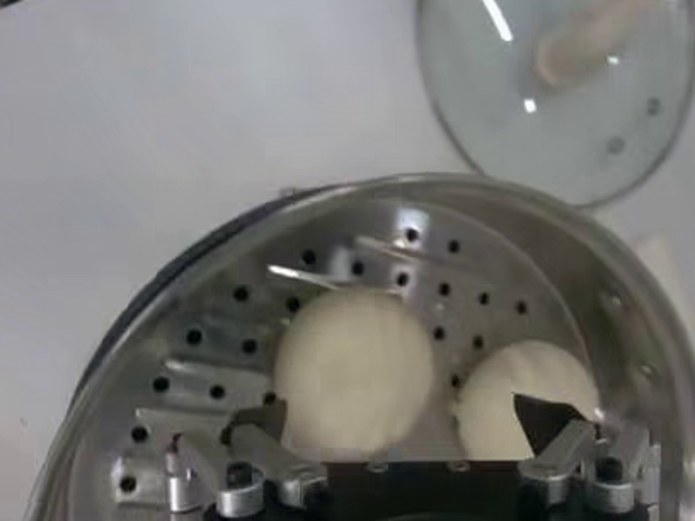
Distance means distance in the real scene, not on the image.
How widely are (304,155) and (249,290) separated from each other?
0.179 metres

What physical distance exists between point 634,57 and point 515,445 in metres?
0.400

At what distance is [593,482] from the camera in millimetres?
147

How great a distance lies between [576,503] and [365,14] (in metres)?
0.375

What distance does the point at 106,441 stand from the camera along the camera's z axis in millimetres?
241

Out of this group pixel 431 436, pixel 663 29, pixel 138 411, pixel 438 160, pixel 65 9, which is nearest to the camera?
pixel 138 411

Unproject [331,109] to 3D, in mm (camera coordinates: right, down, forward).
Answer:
(-11, -110, 419)

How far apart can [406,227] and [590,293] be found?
0.346 feet

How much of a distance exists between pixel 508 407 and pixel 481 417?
0.051ft

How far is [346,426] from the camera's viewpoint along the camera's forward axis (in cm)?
25.1

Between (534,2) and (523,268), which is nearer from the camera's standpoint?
(523,268)

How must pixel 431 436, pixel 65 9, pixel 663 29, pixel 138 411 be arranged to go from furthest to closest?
pixel 663 29 → pixel 65 9 → pixel 431 436 → pixel 138 411

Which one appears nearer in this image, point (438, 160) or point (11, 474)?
point (11, 474)

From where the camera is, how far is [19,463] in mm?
368

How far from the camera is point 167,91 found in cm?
38.5

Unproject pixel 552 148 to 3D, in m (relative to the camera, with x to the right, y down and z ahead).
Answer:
(0.177, -0.096, 0.477)

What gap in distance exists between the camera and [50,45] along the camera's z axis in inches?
14.33

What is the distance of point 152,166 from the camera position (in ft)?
1.261

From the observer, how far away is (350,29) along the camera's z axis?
42.0cm

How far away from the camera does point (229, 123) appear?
398 mm

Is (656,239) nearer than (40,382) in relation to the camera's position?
No

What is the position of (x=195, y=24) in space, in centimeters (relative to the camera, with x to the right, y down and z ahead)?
(-10.2, -15.8, 38.9)

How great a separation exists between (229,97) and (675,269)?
437 mm
